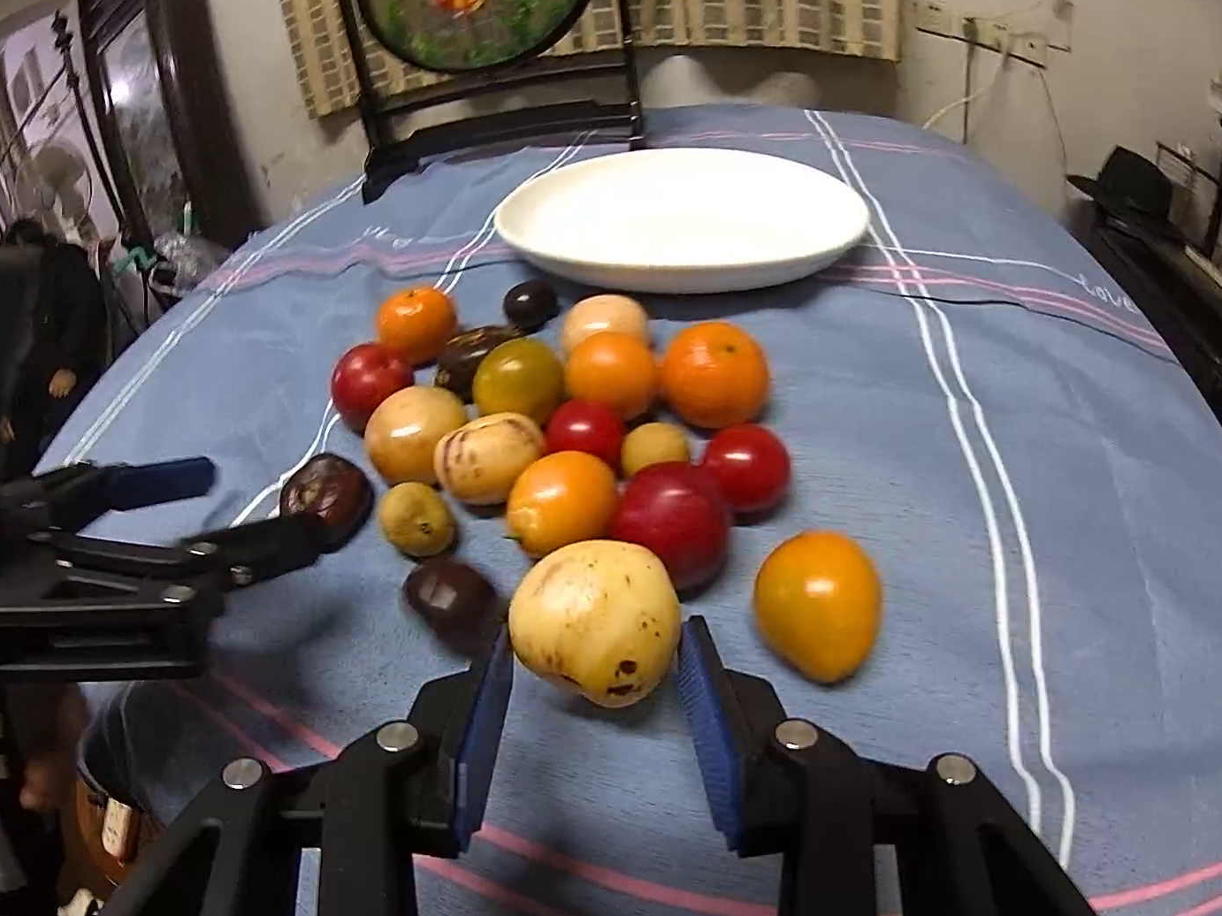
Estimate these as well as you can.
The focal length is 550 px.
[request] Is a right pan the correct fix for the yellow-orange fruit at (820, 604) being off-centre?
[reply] yes
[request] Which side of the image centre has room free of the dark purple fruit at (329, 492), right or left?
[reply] right
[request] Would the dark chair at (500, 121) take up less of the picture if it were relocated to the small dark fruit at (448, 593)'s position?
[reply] no
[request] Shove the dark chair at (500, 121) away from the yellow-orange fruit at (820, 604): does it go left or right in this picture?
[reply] left
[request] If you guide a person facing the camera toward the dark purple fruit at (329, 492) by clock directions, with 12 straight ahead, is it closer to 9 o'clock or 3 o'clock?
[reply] 3 o'clock
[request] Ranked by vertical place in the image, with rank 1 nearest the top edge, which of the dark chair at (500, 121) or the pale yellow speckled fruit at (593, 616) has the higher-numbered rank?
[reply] the pale yellow speckled fruit
